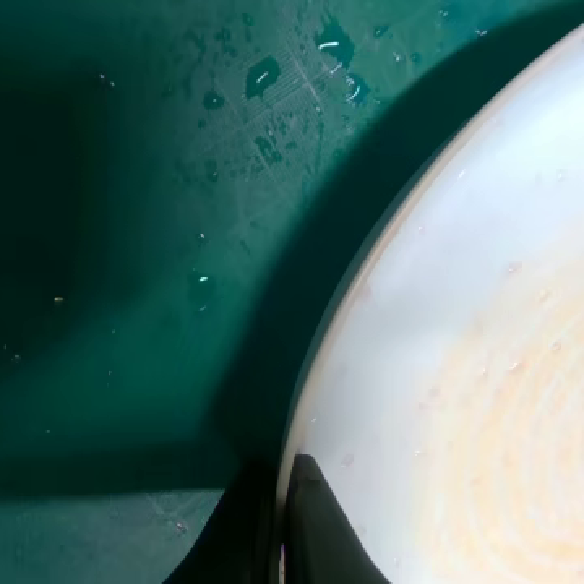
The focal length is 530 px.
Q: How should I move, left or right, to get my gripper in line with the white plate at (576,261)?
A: right
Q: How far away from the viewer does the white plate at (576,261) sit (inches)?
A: 4.0 in
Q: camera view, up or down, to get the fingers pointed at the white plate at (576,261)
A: up
